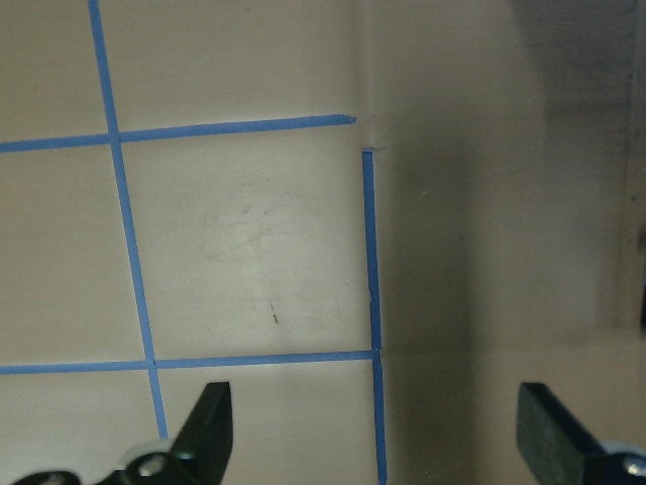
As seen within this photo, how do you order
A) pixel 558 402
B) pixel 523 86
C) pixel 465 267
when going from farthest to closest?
1. pixel 465 267
2. pixel 523 86
3. pixel 558 402

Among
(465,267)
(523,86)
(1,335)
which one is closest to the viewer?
(523,86)

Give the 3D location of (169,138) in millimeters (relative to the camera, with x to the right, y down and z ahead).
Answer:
(-151, -99, 445)

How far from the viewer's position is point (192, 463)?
0.354 ft

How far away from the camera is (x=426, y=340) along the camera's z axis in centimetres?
47.3

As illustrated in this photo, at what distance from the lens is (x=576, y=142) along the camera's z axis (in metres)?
0.424

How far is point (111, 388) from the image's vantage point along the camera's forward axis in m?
0.506

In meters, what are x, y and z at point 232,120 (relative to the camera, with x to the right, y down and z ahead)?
(-0.089, -0.114, 0.437)

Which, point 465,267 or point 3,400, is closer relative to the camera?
point 465,267

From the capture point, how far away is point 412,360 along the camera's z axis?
479 millimetres

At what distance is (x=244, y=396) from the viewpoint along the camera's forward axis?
0.498 metres

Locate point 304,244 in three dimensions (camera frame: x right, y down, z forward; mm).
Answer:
(-23, 1, 459)

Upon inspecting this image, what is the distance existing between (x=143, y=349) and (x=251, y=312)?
124 mm

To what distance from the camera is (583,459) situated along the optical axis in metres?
0.102

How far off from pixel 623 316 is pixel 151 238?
1.545 feet

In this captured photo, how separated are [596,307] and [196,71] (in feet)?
1.453

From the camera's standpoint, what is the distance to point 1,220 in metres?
0.471

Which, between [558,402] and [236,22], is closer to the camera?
[558,402]

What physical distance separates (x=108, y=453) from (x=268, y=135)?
39.6 centimetres

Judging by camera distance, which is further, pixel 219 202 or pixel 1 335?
pixel 1 335

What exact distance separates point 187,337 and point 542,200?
378mm

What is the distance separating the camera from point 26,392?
51.3 centimetres

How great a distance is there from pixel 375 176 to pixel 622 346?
0.297 metres
